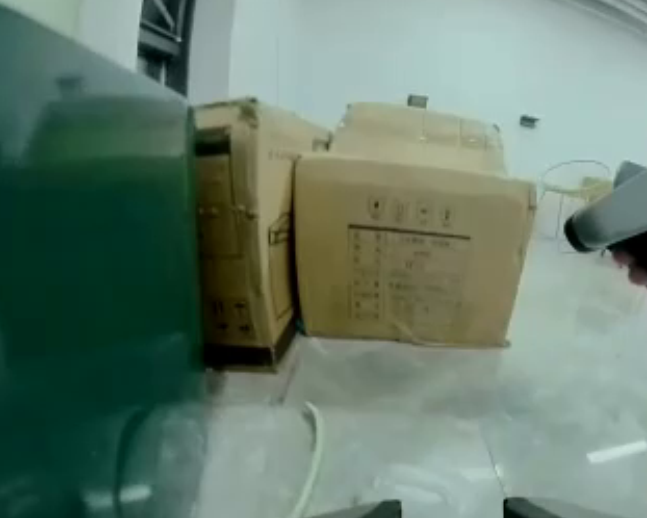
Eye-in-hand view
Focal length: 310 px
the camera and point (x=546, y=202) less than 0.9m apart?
no
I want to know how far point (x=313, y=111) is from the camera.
Estimated at 2.989m.
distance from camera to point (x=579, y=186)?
The camera is 2.715m from point (x=579, y=186).
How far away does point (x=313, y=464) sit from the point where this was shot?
Maybe 0.448m.
